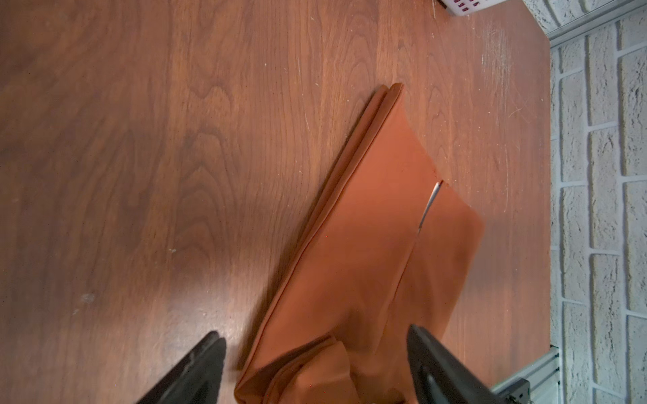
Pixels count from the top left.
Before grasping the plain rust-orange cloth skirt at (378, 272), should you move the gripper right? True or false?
True
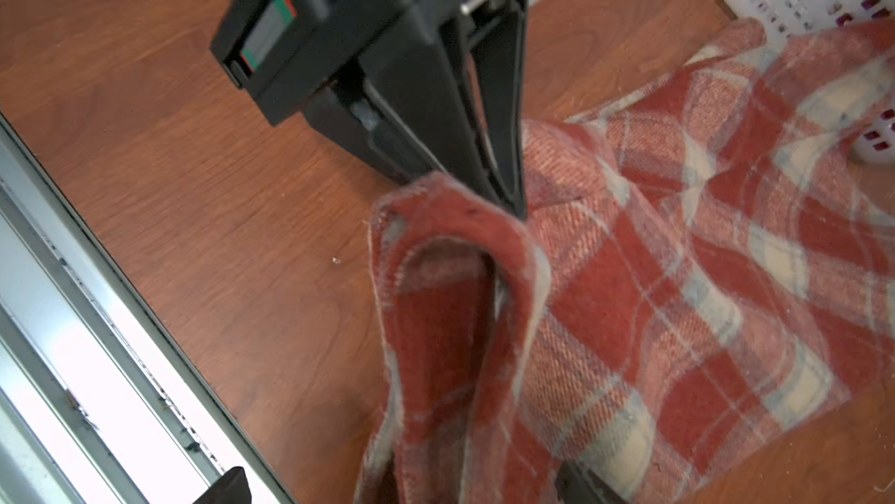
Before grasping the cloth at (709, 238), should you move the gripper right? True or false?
True
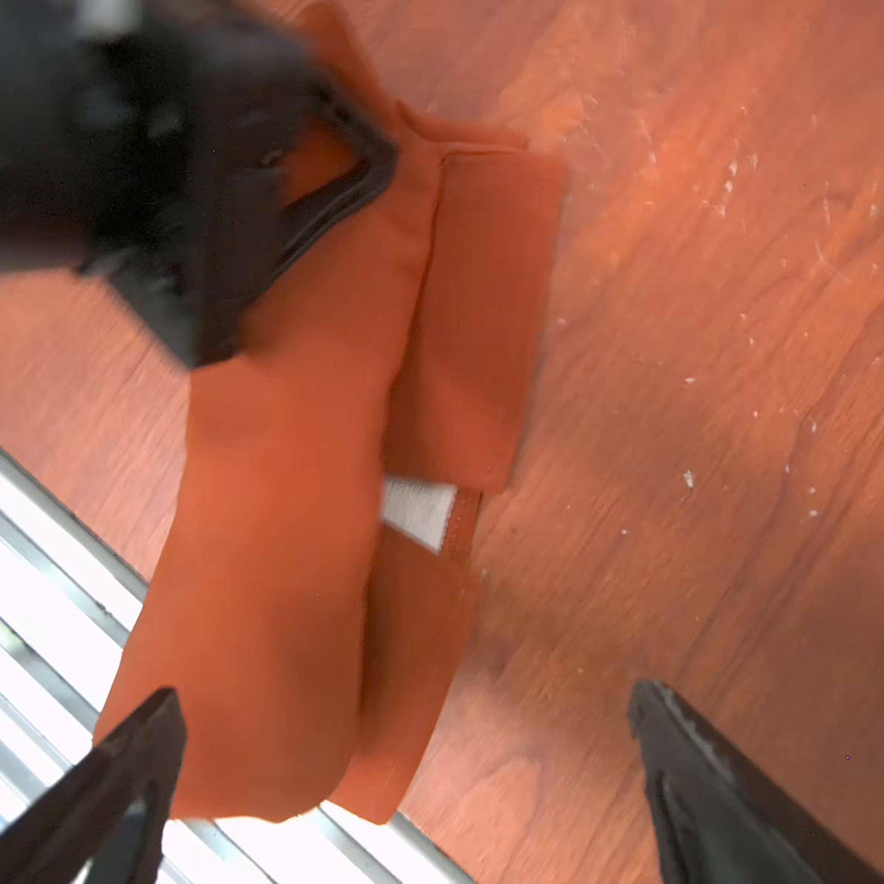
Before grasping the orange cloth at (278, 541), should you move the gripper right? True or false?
False
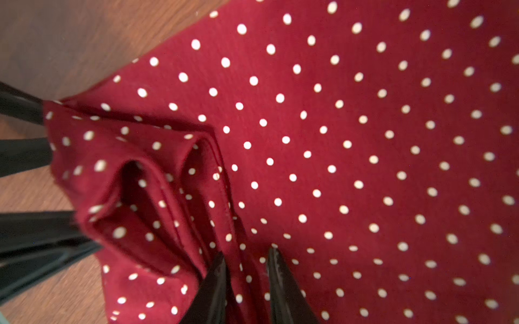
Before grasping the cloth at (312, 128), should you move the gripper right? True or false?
True
